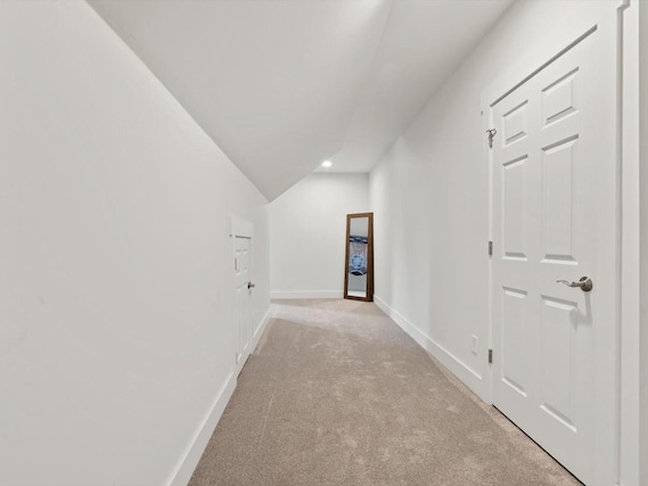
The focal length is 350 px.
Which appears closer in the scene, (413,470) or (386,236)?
(413,470)

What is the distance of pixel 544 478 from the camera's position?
1.48 m

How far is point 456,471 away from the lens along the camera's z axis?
1.52 m

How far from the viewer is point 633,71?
1.24 metres

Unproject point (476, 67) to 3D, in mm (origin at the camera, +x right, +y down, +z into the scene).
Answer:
(1045, -1200, 2412)

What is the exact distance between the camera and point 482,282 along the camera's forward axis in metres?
2.28

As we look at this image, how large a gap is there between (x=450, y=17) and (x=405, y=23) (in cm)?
26

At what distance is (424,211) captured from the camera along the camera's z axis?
3465 millimetres

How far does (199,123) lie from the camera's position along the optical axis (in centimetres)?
166

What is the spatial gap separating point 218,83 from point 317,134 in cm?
184

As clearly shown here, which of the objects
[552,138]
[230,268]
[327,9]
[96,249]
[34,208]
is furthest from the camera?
[230,268]

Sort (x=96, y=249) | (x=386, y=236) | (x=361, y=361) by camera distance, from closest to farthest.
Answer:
1. (x=96, y=249)
2. (x=361, y=361)
3. (x=386, y=236)

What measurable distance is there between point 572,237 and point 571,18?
95 centimetres

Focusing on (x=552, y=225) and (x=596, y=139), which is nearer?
(x=596, y=139)

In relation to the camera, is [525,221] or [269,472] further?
[525,221]

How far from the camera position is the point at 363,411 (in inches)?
81.9

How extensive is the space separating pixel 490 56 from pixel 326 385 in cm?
243

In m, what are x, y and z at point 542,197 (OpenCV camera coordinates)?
(1.07, -0.22, 1.73)

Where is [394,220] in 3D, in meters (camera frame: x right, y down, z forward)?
(0.95, -0.31, 4.75)

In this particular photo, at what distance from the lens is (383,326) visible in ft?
14.4

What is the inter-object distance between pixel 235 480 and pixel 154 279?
36.9 inches

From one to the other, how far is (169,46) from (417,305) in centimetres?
327

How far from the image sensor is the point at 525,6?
1.87 meters
